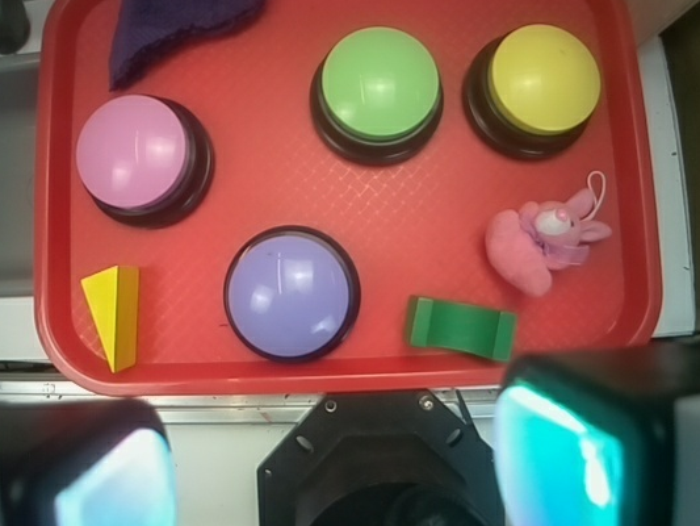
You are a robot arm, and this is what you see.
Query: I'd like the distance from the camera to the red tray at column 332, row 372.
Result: It's 26.9 centimetres away.
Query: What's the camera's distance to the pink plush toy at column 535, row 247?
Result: Around 26.8 centimetres.
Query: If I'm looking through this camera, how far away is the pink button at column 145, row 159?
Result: The camera is 25.8 centimetres from the pink button at column 145, row 159.
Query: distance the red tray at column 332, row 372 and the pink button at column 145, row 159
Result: It comes to 17.4 centimetres.
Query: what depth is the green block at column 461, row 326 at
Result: About 27.1 centimetres.
